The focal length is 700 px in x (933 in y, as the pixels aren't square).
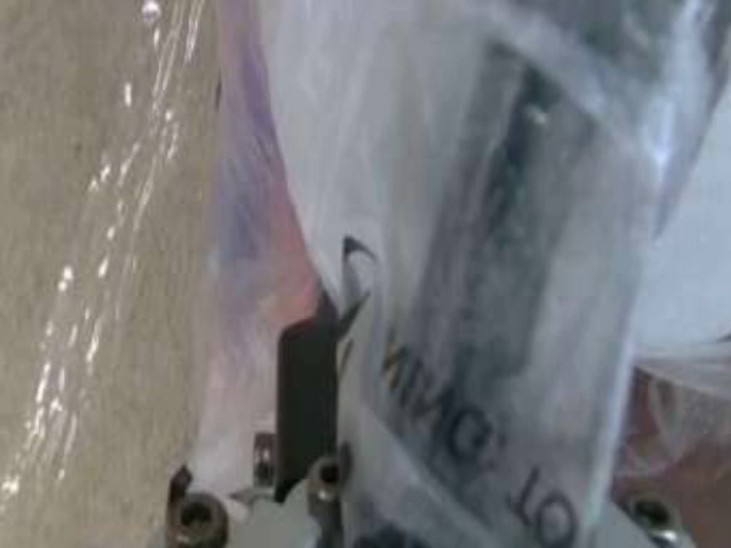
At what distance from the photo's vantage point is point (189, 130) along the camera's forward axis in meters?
0.407

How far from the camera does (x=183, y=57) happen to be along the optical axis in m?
0.403

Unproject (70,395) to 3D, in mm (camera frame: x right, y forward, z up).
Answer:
(-176, 400, -54)

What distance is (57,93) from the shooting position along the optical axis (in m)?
0.388

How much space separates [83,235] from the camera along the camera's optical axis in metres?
0.397

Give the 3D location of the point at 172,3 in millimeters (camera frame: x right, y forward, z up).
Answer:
(-112, 400, 118)

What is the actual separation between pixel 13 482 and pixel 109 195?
0.464 feet

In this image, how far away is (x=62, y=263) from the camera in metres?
0.395

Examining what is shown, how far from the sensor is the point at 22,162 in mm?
386

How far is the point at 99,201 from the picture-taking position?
15.65 inches

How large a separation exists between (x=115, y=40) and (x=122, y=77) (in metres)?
0.016

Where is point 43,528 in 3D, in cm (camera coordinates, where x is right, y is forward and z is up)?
(-19.5, 40.2, -11.5)

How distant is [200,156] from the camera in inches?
16.11

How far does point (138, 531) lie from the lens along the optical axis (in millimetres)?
413
